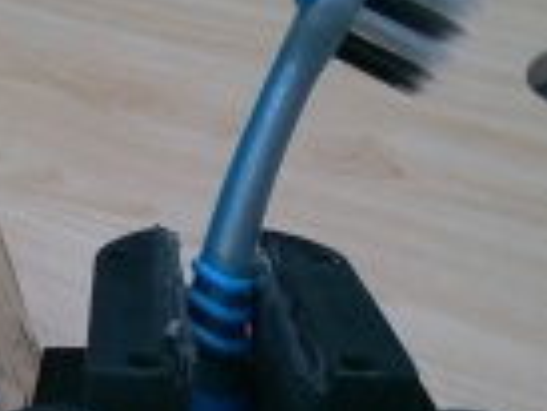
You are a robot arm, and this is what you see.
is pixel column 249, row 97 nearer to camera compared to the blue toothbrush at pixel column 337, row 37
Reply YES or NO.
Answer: NO
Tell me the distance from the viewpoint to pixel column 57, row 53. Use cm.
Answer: Roughly 43.8 cm.
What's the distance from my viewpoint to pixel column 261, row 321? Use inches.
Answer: Its depth is about 3.8 in.
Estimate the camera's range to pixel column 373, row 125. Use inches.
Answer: Looks like 14.9 in.
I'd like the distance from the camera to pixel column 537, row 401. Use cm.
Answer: Somewhere near 27.6 cm.
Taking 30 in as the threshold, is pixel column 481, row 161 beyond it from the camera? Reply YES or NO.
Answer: NO
